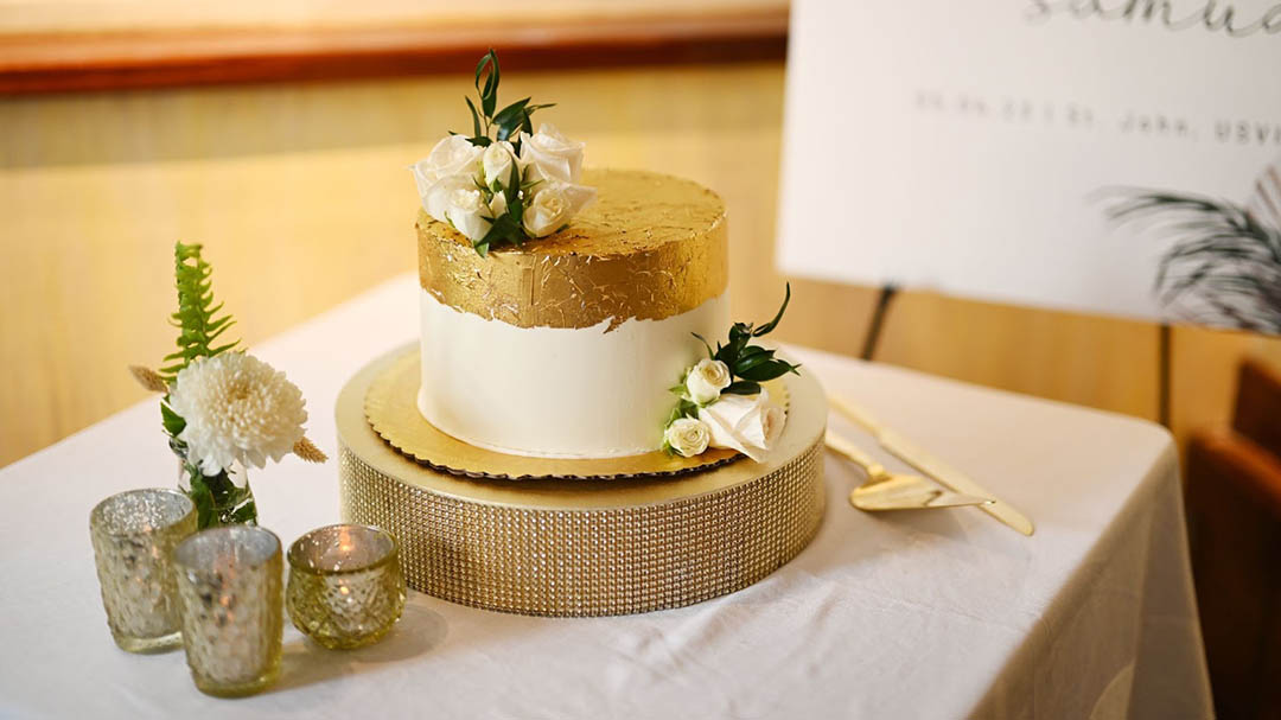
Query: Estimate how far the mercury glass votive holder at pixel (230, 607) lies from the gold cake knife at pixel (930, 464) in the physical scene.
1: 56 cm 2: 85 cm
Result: 1
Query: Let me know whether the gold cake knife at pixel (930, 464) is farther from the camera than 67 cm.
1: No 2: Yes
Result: 2
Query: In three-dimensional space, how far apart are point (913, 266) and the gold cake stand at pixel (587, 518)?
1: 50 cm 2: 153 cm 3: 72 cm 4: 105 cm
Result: 3
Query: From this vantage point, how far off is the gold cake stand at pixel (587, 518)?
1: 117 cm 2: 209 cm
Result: 1
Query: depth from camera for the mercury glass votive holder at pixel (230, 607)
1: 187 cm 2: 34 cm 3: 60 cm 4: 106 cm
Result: 4
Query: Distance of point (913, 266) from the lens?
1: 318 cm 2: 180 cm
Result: 2
